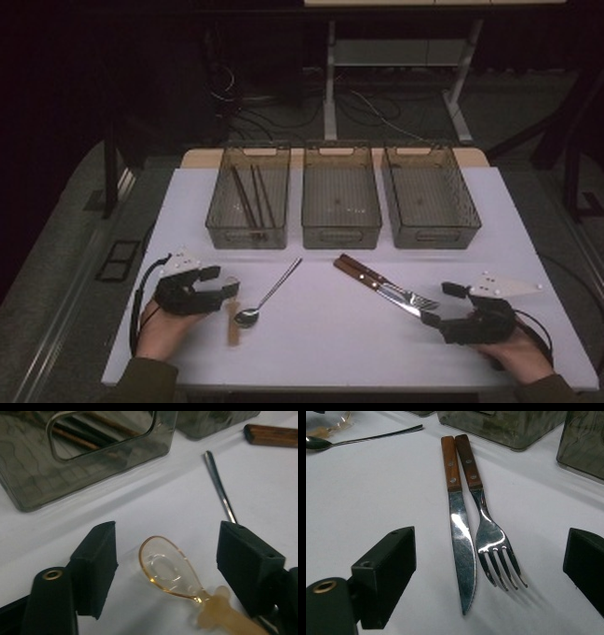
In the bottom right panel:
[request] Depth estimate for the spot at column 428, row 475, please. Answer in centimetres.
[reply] Around 21.5 cm
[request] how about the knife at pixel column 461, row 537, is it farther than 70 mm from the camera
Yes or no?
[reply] Yes
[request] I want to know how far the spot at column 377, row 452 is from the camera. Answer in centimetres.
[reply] Around 27.1 cm
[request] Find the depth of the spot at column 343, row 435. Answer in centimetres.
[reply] Around 32.9 cm
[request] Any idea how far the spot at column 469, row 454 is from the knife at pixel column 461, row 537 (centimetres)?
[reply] Around 10.3 cm
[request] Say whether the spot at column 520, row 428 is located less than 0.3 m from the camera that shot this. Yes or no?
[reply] Yes
